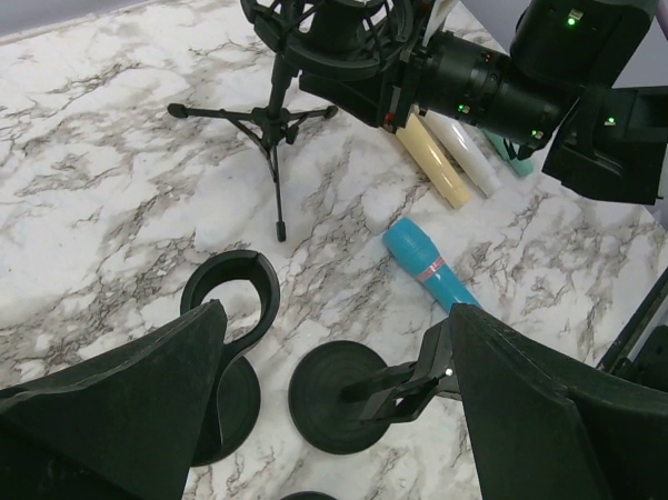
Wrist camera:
Prompt: What about the stand at pixel 278,122, within 60 centimetres of the jaw tips?
1. Yes
2. No
Response: 1. Yes

